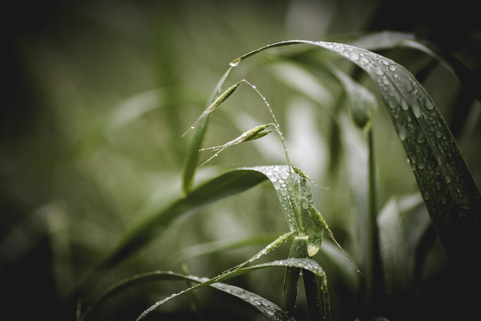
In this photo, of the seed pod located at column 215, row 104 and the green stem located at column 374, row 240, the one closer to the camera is the seed pod.
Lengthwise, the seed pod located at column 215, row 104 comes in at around 1 in.
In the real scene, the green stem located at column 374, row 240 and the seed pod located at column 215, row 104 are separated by 3 in, point to point.
